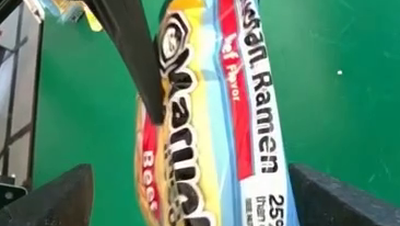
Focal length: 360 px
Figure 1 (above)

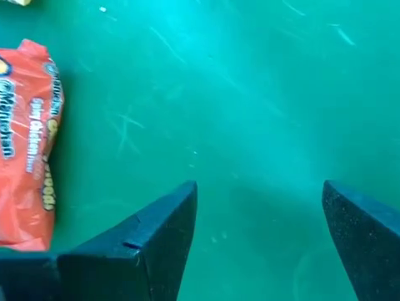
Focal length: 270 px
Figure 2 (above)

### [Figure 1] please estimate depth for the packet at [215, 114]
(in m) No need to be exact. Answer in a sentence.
The packet at [215, 114] sits about 0.10 meters away.

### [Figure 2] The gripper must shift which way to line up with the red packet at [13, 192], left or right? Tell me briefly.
Left, judging by the image.

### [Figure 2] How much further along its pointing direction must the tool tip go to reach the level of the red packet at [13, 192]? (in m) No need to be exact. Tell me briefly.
0.04 meters forward.

